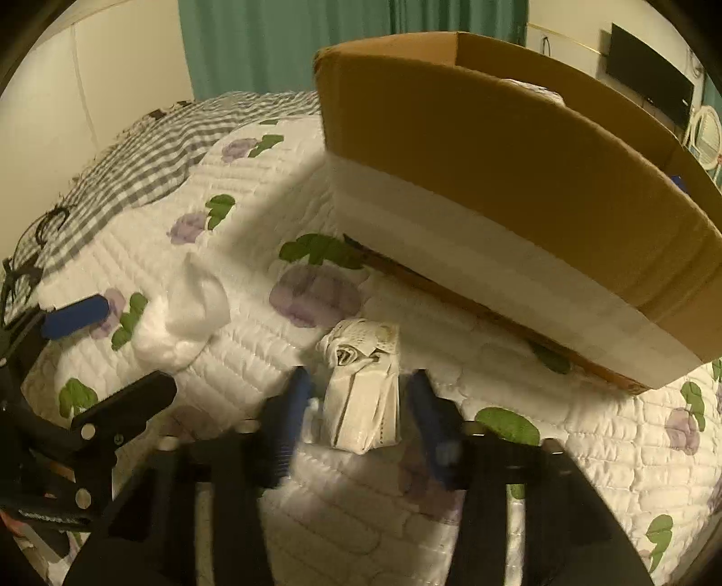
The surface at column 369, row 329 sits 11.1 centimeters from the camera.
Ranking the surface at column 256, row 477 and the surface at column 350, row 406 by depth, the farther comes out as the surface at column 350, row 406.
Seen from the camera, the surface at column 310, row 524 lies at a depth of 8.3 centimeters.
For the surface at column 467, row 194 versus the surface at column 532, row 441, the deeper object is the surface at column 532, row 441.
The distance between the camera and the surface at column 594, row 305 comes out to 7.2 centimeters.
